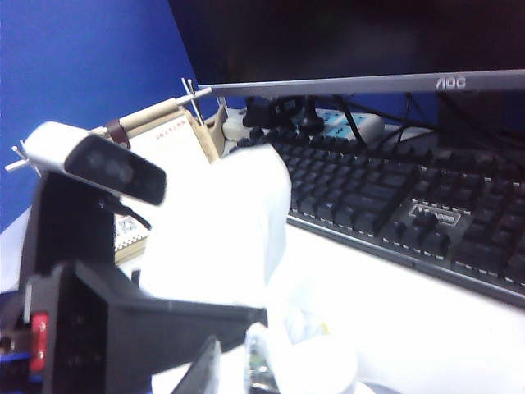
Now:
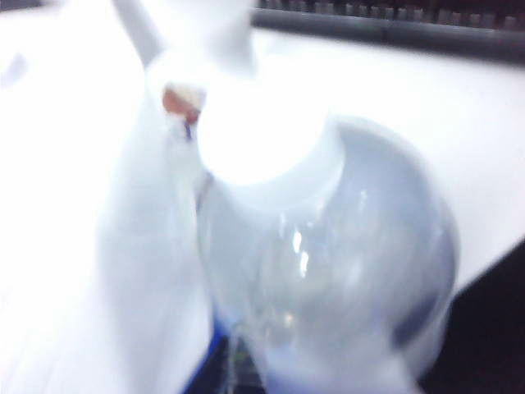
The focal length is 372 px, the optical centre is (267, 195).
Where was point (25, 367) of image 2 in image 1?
out of view
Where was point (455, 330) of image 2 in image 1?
out of view
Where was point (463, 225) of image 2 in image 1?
out of view
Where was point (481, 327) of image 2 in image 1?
out of view
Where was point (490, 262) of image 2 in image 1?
out of view
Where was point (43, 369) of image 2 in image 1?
out of view
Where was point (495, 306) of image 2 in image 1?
out of view
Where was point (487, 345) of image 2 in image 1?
out of view
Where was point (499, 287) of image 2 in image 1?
out of view
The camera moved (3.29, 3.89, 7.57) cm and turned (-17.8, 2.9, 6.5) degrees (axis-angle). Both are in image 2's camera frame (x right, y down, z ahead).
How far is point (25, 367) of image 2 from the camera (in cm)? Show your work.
Same point in image 1: out of view, so can't triangulate
Depth by eye: about 22.3 cm
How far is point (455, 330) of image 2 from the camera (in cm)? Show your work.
Same point in image 1: out of view, so can't triangulate
Depth by eye: about 16.3 cm
